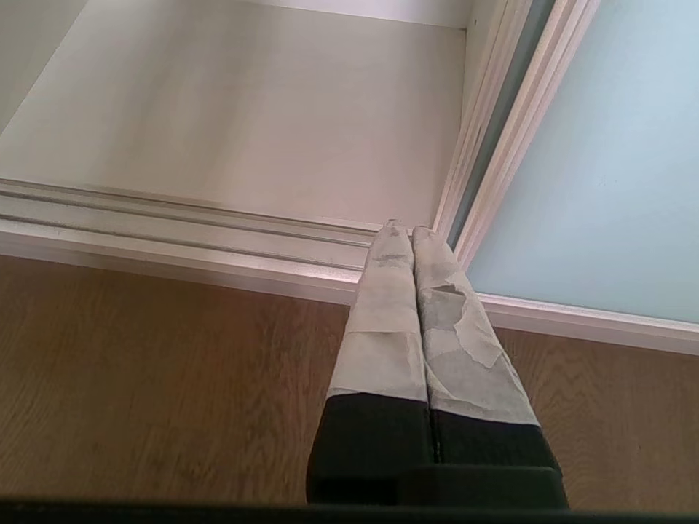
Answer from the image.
[INFO] the spot at pixel <287, 82> depth (from camera): 31.1 inches
[INFO] the floor track at <151, 219> depth (from camera): 26.9 inches
[INFO] the spot at pixel <46, 218> depth (from camera): 26.8 inches
